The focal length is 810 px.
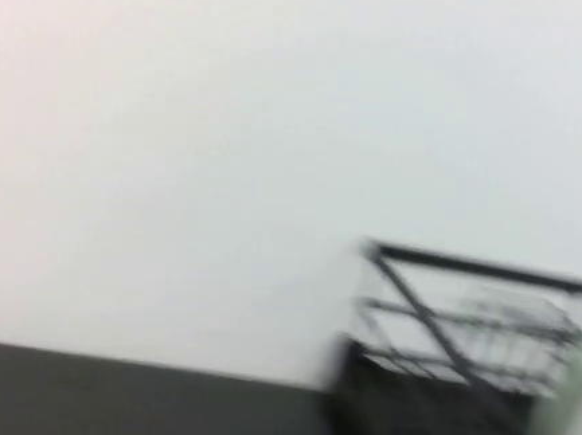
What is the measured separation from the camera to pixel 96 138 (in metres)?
0.622

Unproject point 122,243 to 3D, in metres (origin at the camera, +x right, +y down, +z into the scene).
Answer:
(-0.133, 0.021, 0.651)

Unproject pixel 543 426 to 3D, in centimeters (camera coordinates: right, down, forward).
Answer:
(15.1, 12.5, 48.0)

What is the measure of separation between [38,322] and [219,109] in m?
0.226

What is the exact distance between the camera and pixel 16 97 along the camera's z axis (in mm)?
605

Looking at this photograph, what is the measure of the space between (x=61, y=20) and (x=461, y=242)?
36.4 centimetres

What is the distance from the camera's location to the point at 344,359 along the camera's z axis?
2.322 ft

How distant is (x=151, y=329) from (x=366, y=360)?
18.9cm

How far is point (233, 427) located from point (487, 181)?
0.948 feet

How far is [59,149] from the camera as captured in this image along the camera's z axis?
621mm

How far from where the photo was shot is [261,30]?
0.611 meters

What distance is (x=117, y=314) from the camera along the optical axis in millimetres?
669

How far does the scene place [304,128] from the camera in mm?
640

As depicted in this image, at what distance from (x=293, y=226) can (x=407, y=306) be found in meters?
0.129

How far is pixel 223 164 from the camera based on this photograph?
64.1 centimetres

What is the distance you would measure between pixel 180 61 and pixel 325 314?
9.65 inches

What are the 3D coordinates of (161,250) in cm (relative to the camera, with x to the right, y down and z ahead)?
(-10.3, 2.7, 65.7)

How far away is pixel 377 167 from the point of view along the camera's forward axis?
66.0 centimetres
